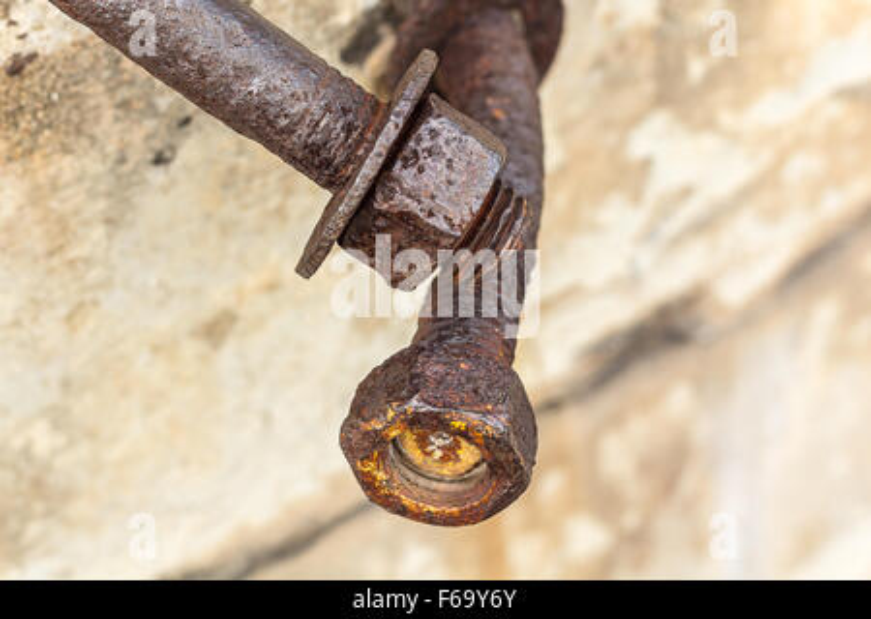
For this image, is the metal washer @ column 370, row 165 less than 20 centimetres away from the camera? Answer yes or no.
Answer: no
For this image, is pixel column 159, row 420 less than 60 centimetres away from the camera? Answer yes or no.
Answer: yes
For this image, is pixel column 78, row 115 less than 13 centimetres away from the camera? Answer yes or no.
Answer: no
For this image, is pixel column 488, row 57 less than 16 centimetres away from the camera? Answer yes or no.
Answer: no
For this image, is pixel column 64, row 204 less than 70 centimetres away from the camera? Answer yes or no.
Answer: yes
